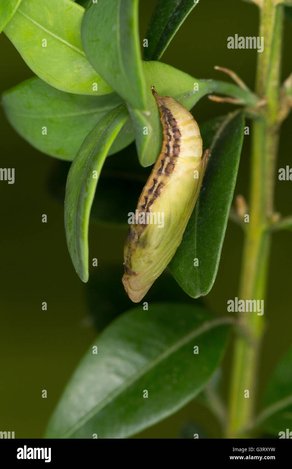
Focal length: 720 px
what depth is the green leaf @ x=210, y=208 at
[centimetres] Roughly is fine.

7 centimetres

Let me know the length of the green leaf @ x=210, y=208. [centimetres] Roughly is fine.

2 centimetres

